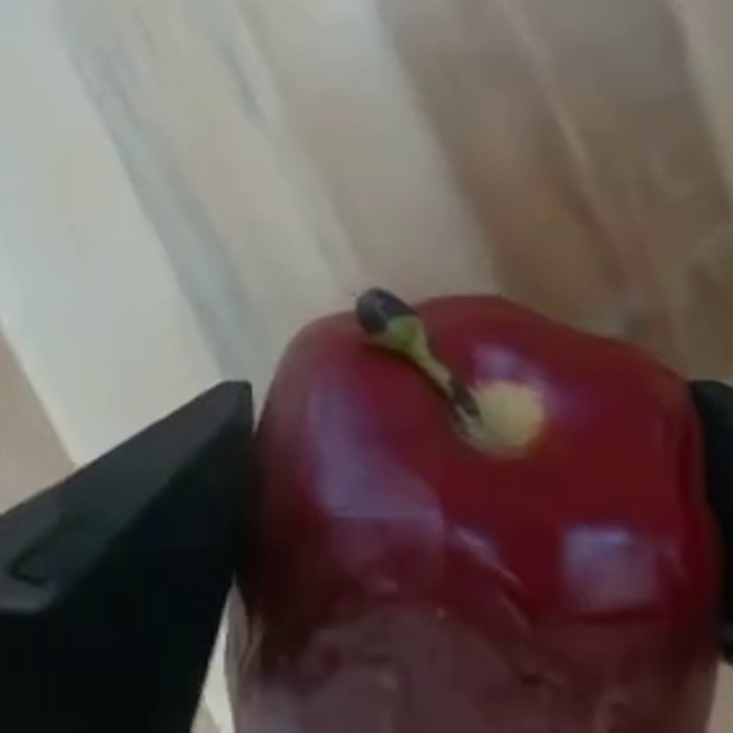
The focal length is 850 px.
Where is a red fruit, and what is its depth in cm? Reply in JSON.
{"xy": [482, 573], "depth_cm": 7.5}
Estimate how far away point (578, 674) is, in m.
0.08
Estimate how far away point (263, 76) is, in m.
0.12
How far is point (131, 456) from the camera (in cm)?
8.0
